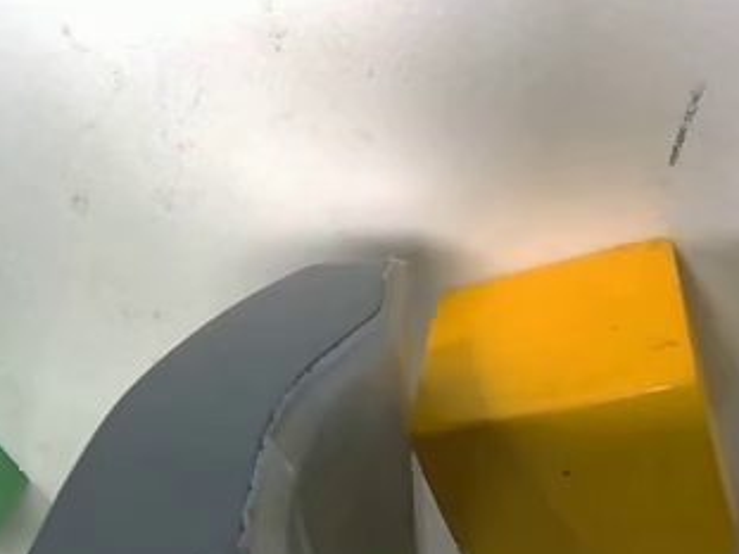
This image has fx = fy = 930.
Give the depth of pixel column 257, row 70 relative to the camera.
15.0 cm
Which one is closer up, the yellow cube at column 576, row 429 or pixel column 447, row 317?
the yellow cube at column 576, row 429
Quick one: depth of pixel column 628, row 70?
14.0 cm
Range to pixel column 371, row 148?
15.3 cm
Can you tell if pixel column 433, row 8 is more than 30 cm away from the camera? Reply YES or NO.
NO
